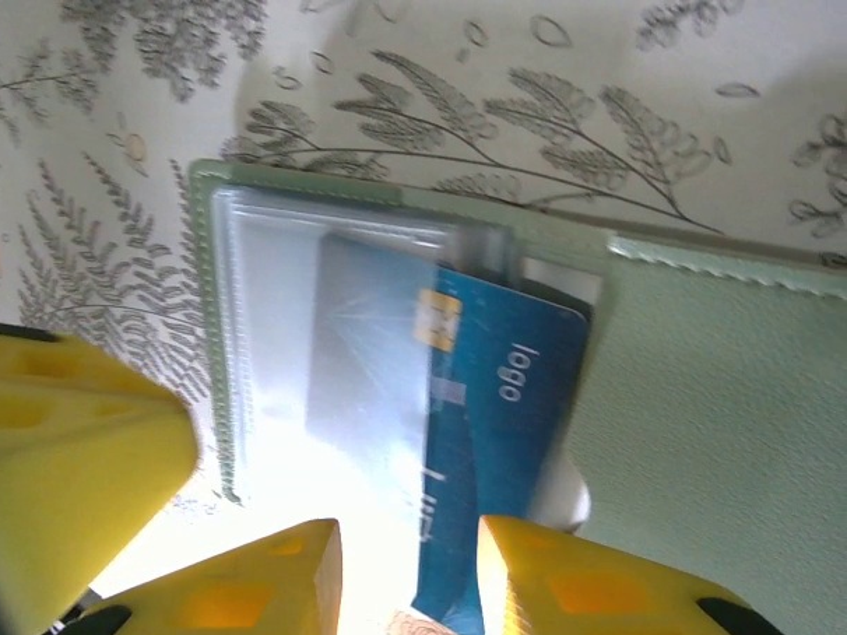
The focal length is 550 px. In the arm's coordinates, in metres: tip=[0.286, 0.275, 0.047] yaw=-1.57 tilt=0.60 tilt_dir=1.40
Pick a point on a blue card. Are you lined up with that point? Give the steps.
Blue card: pixel (505, 407)
Going straight down, the gripper lands at: (471, 478)
Offset right in the image ≈ 0.007 m
Offset up in the image ≈ 0.018 m
Image right, in the arm's axes = (cos(yaw), sin(yaw)) = (cos(-1.57), sin(-1.57)) = (0.001, -1.000)
Image up, in the arm's axes = (-sin(yaw), cos(yaw)) = (1.000, 0.001)
Move = offset right × image right + offset up × image up = 0.007 × (0.001, -1.000) + 0.018 × (1.000, 0.001) = (0.018, -0.007) m
Target = tip + move = (0.286, 0.275) + (0.018, -0.007) = (0.304, 0.268) m
Length of the move = √(0.018² + (-0.007)²) = 0.019 m
Lined up (within 0.02 m)? 0.019 < 0.02, so yes
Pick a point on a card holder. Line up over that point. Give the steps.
Card holder: pixel (707, 420)
Going straight down, the gripper lands at: (471, 478)
Offset right in the image ≈ 0.039 m
Offset up in the image ≈ 0.019 m
Image right, in the arm's axes = (cos(yaw), sin(yaw)) = (cos(-1.57), sin(-1.57)) = (0.001, -1.000)
Image up, in the arm's axes = (-sin(yaw), cos(yaw)) = (1.000, 0.001)
Move = offset right × image right + offset up × image up = 0.039 × (0.001, -1.000) + 0.019 × (1.000, 0.001) = (0.019, -0.039) m
Target = tip + move = (0.286, 0.275) + (0.019, -0.039) = (0.305, 0.236) m
Length of the move = √(0.019² + (-0.039)²) = 0.043 m
Lined up already (within 0.02 m)? 0.043 ≥ 0.02, so no
